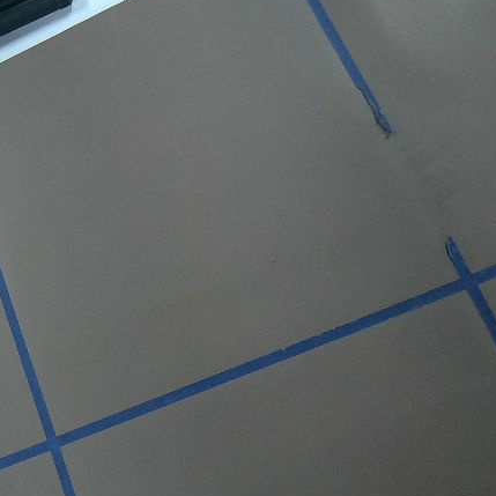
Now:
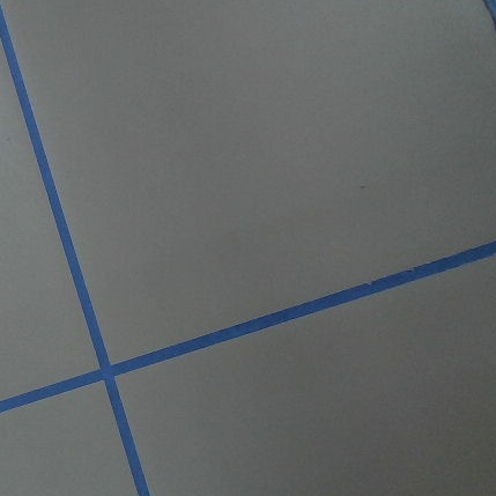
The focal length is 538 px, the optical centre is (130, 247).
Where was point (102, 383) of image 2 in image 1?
[48, 454]
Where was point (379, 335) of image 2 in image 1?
[296, 396]
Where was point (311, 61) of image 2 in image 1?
[223, 152]
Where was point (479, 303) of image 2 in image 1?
[379, 363]
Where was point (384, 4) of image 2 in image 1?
[282, 101]
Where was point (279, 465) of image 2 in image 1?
out of view
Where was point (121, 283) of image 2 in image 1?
[64, 358]
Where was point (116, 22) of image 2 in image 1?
[52, 119]
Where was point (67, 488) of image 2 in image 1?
out of view
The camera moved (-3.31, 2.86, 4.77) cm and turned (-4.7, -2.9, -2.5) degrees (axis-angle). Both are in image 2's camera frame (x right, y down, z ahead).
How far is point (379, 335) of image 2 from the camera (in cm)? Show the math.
Same point in image 1: (296, 396)
Lens distortion: small
Corrected for the turn = (296, 396) rotated by (4.7, 2.9, 2.5) degrees = (317, 359)
Shift in x = 317 − 379 = -62 px
Pixels from centre = 317 − 130 = 187 px
Depth = (focal length × move right − pixels from centre × move ahead) ÷ shift = (538 × (-3.31) − 187 × 4.77) ÷ (-62) = (-1780.78 − 891.99) ÷ (-62) = -2672.77 ÷ (-62) = 43.1 cm
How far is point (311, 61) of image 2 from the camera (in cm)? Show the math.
Same point in image 1: (223, 152)
Lens distortion: small
Corrected for the turn = (223, 152) rotated by (4.7, 2.9, 2.5) degrees = (258, 109)
Shift in x = 258 − 311 = -53 px
Pixels from centre = 258 − 130 = 128 px
Depth = (focal length × move right − pixels from centre × move ahead) ÷ shift = (538 × (-3.31) − 128 × 4.77) ÷ (-53) = (-1780.78 − 610.56) ÷ (-53) = -2391.34 ÷ (-53) = 45.1 cm
